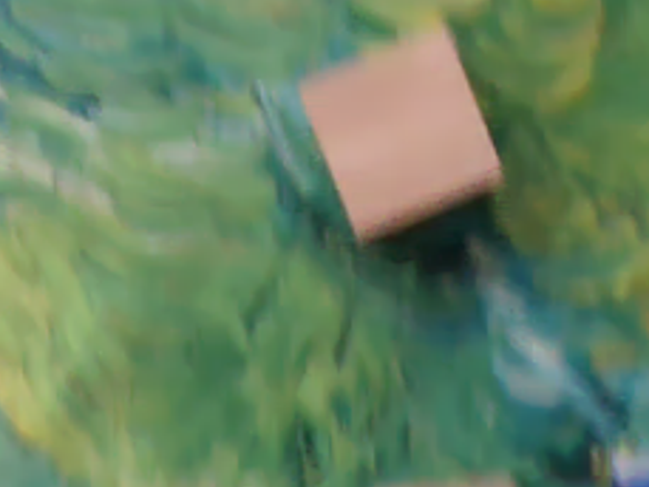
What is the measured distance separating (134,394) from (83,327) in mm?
35

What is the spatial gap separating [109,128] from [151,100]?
0.82 inches

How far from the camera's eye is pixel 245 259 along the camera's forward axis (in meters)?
0.535

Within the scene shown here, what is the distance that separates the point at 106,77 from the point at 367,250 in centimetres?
12.7

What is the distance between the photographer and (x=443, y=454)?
534 millimetres

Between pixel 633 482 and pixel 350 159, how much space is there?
6.76 inches

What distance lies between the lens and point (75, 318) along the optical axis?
1.760 feet

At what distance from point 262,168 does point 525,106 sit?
0.113m

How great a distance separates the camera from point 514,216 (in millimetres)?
532

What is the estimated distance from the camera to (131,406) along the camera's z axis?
1.760 ft

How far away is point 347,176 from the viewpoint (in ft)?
1.570

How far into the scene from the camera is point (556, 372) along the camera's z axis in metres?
0.532

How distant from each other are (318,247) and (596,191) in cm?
11.9

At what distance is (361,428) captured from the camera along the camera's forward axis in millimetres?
535

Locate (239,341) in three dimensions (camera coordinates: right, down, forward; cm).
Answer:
(-3.5, 4.1, 53.5)

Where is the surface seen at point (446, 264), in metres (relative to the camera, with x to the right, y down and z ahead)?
(0.051, 0.009, 0.533)

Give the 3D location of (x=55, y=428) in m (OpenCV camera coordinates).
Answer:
(-0.111, 0.077, 0.537)

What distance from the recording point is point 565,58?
1.741 ft
